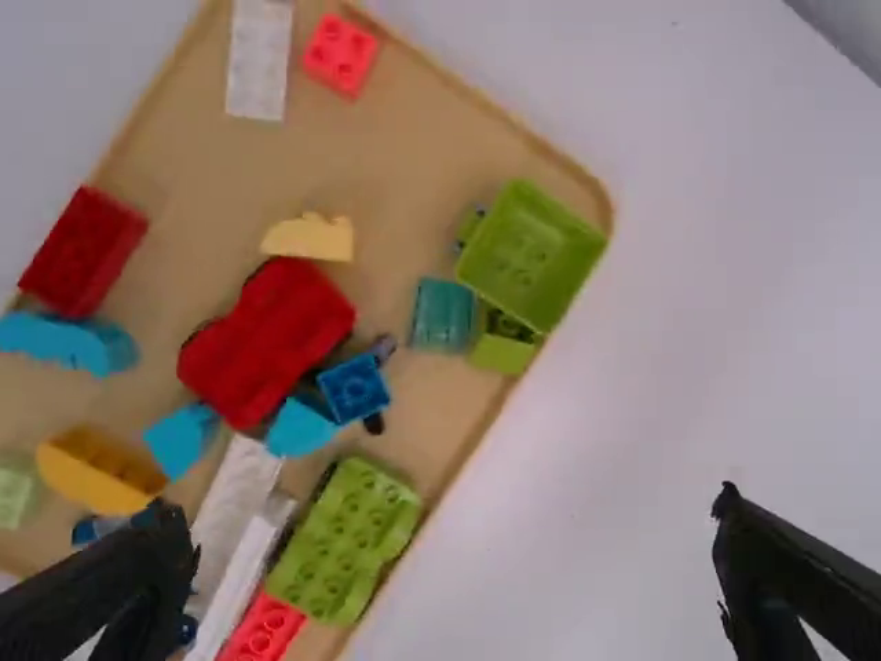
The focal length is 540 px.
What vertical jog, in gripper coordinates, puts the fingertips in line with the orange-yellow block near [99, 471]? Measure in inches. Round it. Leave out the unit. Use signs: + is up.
-5
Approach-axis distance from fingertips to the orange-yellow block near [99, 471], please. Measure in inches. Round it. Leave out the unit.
6
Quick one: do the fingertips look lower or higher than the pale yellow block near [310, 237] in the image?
Lower
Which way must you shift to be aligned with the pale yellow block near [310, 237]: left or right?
left
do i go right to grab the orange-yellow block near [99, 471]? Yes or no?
No
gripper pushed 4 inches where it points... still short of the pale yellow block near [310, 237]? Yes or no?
Yes
